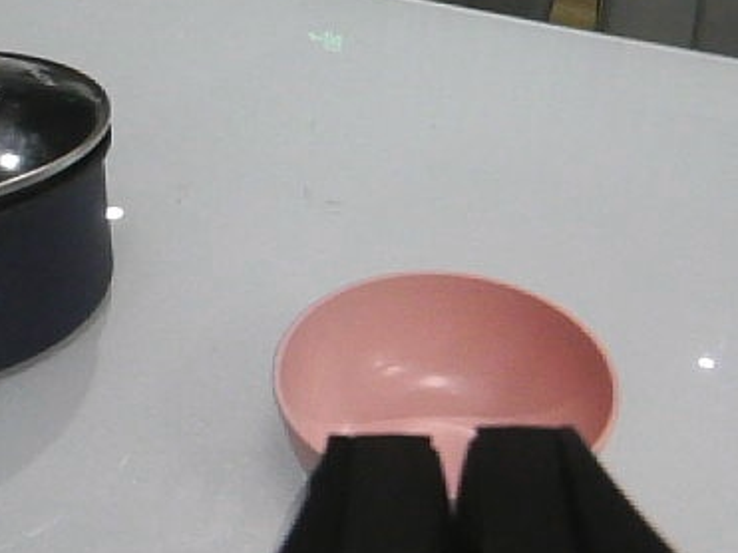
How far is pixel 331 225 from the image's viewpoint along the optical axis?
583 millimetres

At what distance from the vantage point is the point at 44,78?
0.501 metres

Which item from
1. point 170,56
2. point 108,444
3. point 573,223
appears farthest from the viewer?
point 170,56

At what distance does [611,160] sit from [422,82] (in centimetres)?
17.7

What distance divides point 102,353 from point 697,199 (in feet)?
1.256

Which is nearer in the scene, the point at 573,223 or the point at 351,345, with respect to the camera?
the point at 351,345

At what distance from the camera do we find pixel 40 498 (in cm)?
40.5

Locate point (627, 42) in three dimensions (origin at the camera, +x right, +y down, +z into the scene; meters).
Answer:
(0.234, -0.212, 0.864)

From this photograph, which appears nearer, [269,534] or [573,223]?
[269,534]

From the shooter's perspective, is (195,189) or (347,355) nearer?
(347,355)

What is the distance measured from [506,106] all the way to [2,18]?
427mm

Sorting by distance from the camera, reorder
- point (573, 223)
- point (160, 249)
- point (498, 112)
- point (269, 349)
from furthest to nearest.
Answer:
point (498, 112) → point (573, 223) → point (160, 249) → point (269, 349)

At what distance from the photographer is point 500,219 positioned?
596 millimetres

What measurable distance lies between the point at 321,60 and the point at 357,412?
433 millimetres

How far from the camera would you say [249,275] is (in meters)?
0.536

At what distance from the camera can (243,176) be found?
0.626m

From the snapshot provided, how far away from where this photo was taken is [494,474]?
0.107 metres

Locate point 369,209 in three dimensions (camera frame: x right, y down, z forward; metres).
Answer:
(0.000, -0.041, 0.600)

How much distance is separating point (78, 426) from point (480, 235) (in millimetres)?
254

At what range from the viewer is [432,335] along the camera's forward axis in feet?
1.484

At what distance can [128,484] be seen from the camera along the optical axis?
41.2 centimetres

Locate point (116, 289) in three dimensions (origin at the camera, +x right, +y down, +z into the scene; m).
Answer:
(-0.131, 0.006, 0.522)
